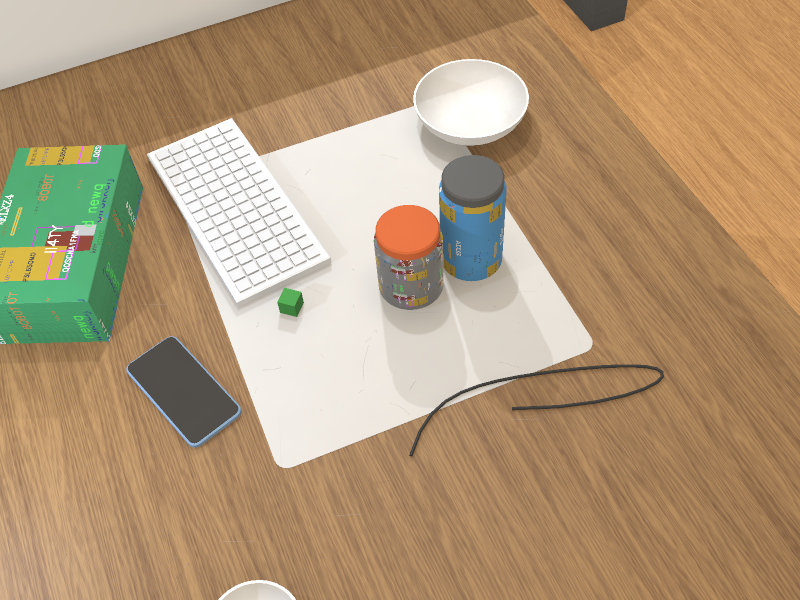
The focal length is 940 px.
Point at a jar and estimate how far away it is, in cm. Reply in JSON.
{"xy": [409, 257], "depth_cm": 105.5}
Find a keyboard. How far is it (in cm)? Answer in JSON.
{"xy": [238, 212], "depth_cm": 122.4}
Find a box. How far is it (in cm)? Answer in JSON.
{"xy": [65, 242], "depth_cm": 112.0}
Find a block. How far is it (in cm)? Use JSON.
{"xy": [290, 302], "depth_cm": 112.7}
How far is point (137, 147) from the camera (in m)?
1.33
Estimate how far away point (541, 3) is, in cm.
261.8
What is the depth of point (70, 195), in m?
1.17
